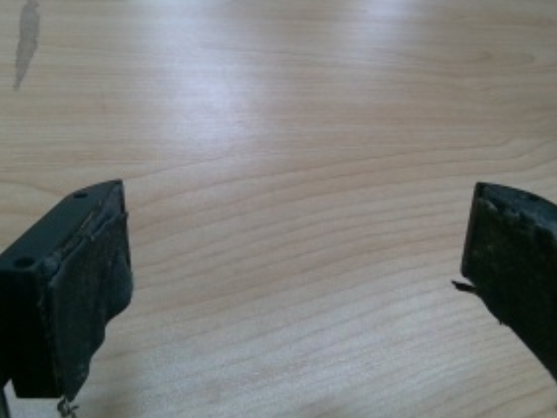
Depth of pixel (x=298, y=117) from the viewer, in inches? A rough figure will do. about 8 in
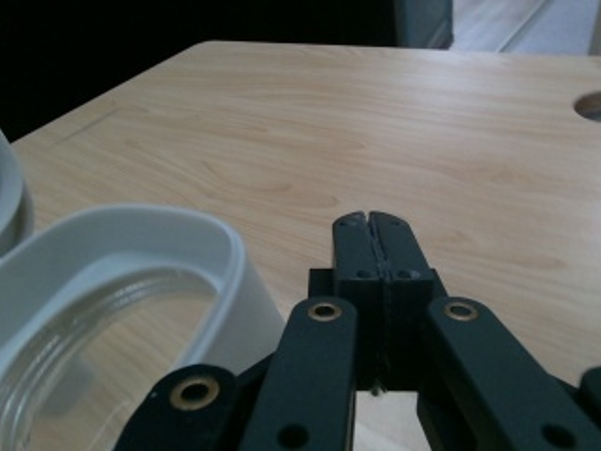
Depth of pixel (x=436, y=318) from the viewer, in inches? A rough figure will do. about 3 in
